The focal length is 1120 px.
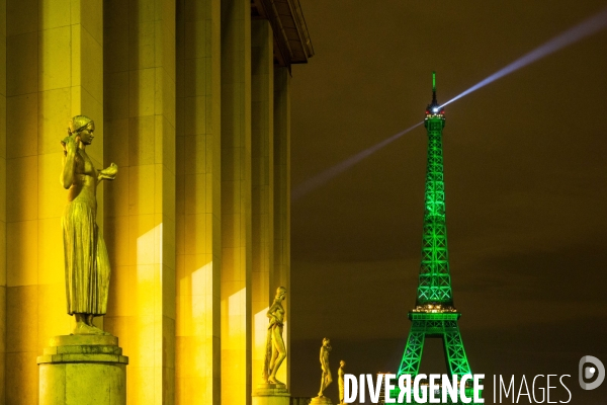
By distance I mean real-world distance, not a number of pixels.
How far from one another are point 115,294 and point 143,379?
233 centimetres

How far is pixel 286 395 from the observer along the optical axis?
35.9 metres

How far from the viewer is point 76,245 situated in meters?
17.5

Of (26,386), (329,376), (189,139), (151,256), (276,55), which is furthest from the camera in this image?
(276,55)

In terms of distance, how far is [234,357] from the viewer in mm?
39688

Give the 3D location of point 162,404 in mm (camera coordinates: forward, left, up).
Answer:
(28938, 3643, -5210)

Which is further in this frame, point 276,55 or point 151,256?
point 276,55

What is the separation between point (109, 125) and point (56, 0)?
22.6 ft

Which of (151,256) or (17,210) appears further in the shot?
(151,256)

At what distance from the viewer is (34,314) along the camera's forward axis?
909 inches

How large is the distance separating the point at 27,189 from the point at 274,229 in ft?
100.0

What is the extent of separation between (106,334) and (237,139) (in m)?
23.4

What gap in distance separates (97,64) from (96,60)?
3.6 inches

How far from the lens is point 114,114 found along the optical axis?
30.3 meters

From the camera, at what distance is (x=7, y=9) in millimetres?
24234

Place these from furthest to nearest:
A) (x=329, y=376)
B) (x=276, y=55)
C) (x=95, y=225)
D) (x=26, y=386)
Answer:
(x=276, y=55), (x=329, y=376), (x=26, y=386), (x=95, y=225)

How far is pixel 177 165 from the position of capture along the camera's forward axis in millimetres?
35562

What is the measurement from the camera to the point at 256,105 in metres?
48.0

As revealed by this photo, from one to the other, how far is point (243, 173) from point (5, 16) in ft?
56.2

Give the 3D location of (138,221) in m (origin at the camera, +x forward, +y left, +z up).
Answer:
(29.59, 4.37, -0.49)

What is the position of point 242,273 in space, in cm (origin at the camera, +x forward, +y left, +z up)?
(3994, 218, -254)

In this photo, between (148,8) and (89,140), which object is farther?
(148,8)

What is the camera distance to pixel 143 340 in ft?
94.8
